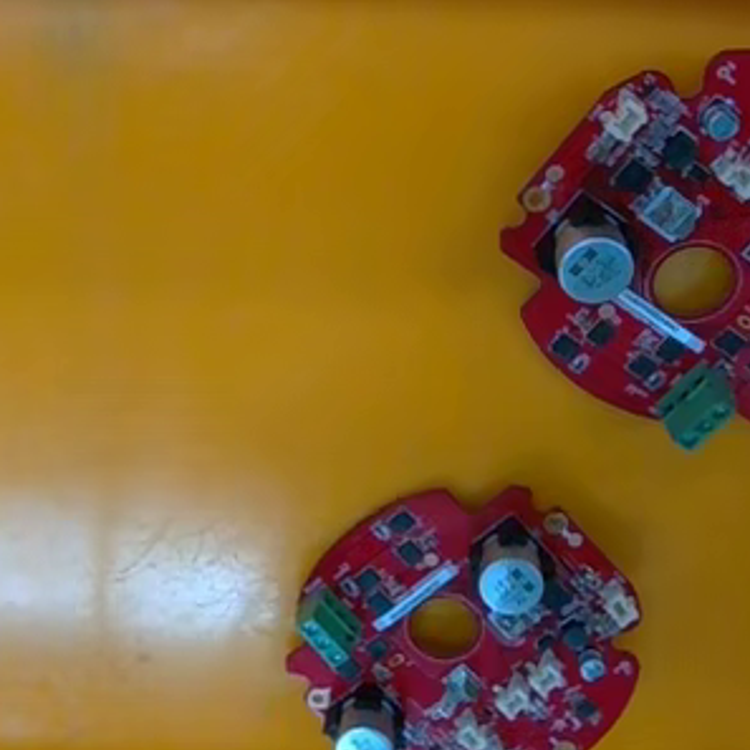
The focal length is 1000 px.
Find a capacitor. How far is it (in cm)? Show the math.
Location: (584, 261)
Edge pixels: (593, 220), (593, 304)
Apparent size = 304 - 220 = 84 px
Real size ~ 1.8 cm
Distance from the camera = focal length * real size / apparent size = 1000 * 1.8 / 84 = 21.4 cm
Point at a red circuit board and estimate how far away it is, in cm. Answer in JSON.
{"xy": [392, 564], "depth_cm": 26.2}
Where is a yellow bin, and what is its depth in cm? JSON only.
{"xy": [147, 71], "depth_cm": 21.8}
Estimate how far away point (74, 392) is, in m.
0.25
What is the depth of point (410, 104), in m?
0.22
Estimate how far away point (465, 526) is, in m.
0.26
